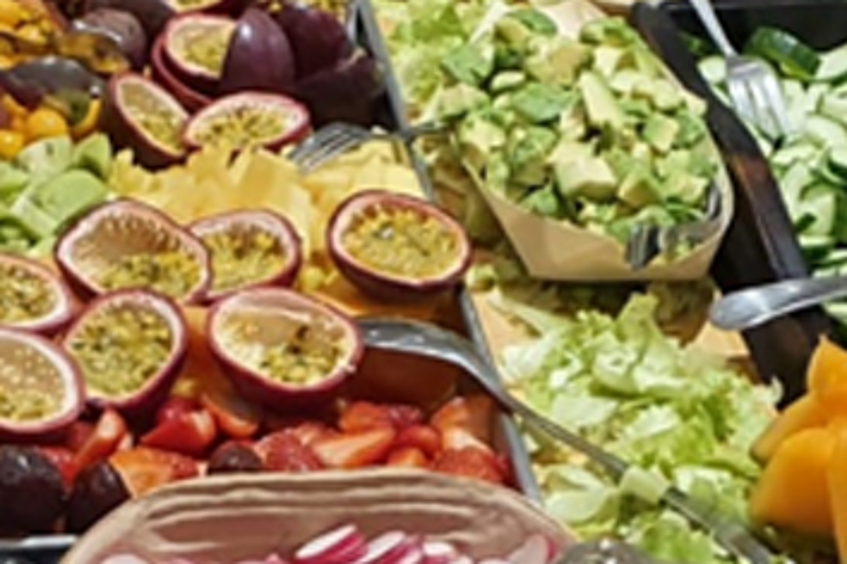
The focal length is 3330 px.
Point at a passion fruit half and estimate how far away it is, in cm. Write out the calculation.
Location: (133, 253)
Edges: (61, 241), (209, 267)
Size in the image = √((209 − 61)² + (267 − 241)²) = 150 px
Real size ≈ 6.4 cm
Depth = focal length × real size / size in the image = 3330 × 6.4 / 150 = 142.1 cm
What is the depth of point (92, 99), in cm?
151.8
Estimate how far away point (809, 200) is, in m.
1.54
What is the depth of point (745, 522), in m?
1.30
